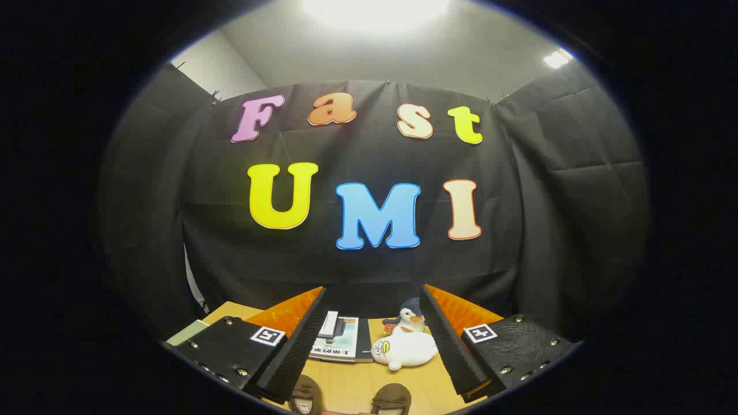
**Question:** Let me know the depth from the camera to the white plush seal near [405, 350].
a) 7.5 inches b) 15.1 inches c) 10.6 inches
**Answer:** b) 15.1 inches

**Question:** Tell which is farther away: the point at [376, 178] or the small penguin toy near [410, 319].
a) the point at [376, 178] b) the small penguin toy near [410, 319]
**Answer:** a) the point at [376, 178]

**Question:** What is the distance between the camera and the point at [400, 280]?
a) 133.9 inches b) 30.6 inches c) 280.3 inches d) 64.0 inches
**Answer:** b) 30.6 inches

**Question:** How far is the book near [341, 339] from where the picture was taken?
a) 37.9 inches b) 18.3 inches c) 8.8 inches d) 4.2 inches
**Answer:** b) 18.3 inches

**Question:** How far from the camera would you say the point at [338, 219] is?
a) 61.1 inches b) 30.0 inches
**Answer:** b) 30.0 inches

